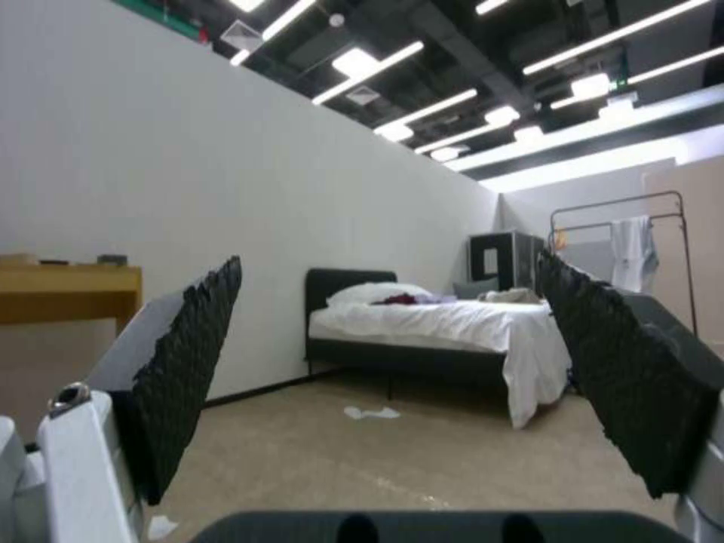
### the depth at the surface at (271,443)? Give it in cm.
206.3cm

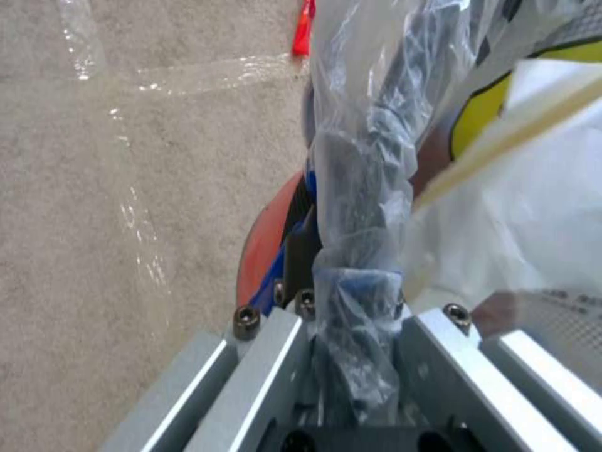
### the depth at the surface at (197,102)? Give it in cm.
52.9cm

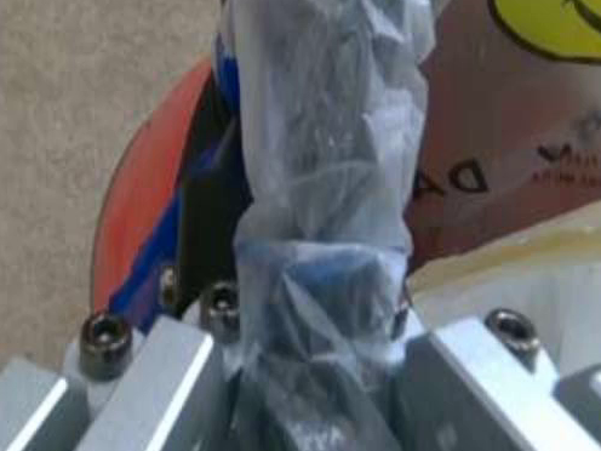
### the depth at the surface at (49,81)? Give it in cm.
47.6cm

